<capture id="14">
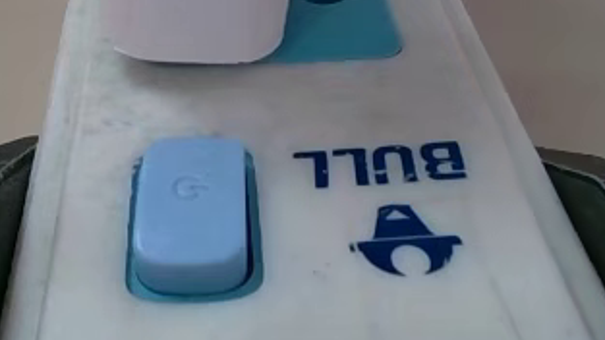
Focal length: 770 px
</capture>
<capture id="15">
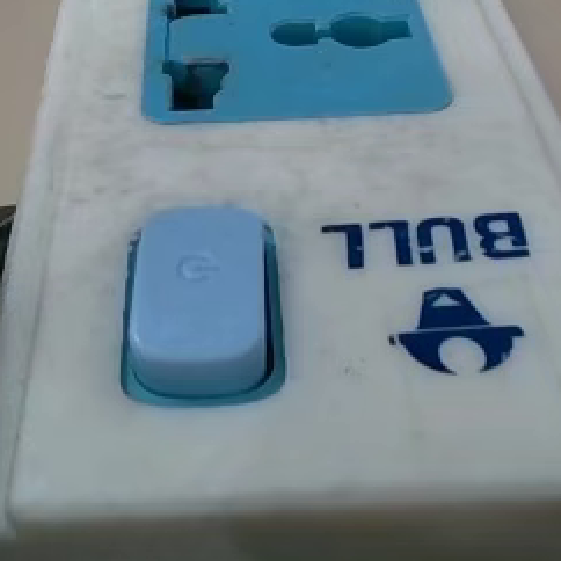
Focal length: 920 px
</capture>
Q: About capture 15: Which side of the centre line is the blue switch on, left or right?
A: left
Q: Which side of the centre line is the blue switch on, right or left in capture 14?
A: left
